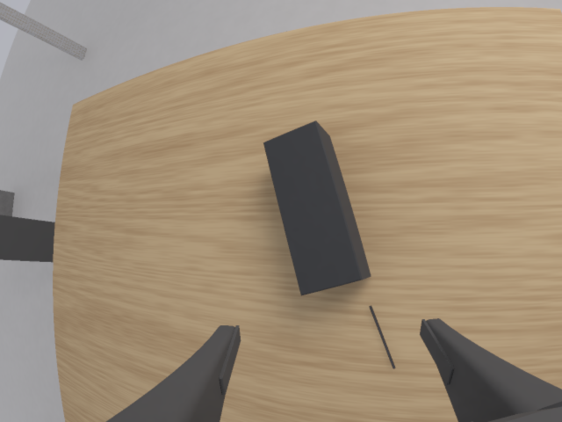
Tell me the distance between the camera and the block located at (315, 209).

approx. 30.9 cm

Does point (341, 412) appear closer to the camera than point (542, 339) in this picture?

no

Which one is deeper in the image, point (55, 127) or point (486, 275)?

point (55, 127)

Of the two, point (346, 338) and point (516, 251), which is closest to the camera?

point (516, 251)

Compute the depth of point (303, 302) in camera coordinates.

approx. 35.5 cm

